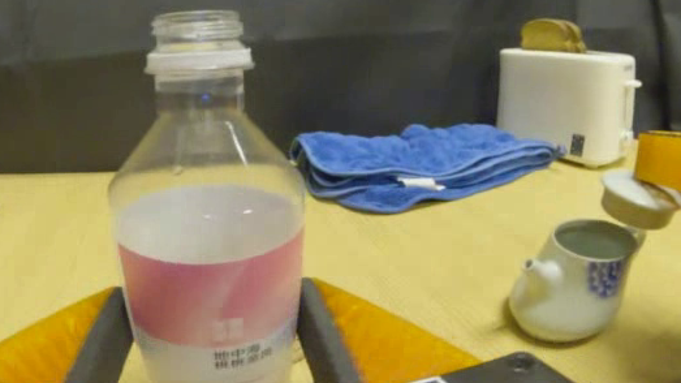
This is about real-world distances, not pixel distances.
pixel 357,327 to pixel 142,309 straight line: 2.6 inches.
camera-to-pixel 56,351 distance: 3.5 inches.
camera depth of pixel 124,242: 4.2 inches.
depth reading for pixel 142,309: 4.5 inches.
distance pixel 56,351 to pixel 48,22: 19.7 inches.
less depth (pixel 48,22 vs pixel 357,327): Pixel 357,327.
